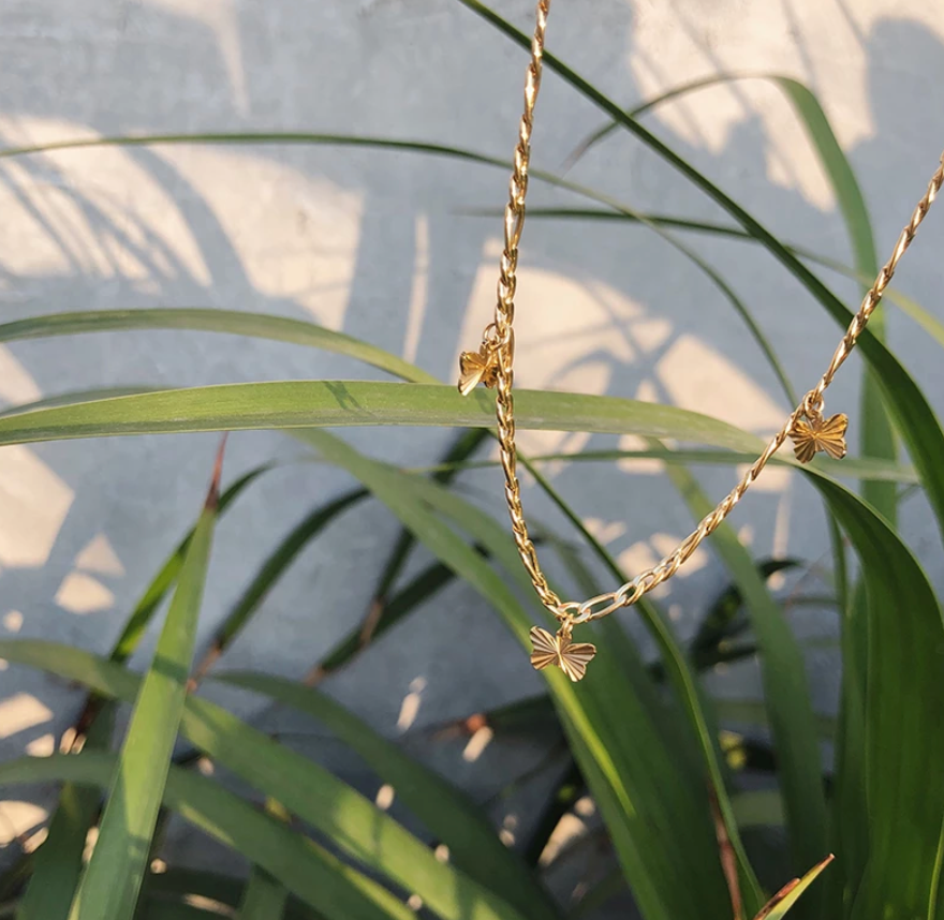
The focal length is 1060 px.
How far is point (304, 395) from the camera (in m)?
0.151
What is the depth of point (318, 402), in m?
0.151
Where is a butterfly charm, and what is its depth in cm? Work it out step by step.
Pixel: (560, 653)
Edge pixels: (531, 641), (588, 663)
Apparent span = sqrt((588 - 531)^2 + (663 - 641)^2) = 61 px
True span: about 1.1 cm
Depth = focal length * true span / apparent span = 1060 * 1.1 / 61 = 19.1 cm
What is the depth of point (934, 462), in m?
0.178
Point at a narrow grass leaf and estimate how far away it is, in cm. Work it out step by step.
Pixel: (149, 744)
Edge pixels: (101, 918), (220, 448)
Apparent span = sqrt((220 - 101)^2 + (918 - 448)^2) = 485 px
True span: about 8.9 cm
Depth = focal length * true span / apparent span = 1060 * 8.9 / 485 = 19.5 cm
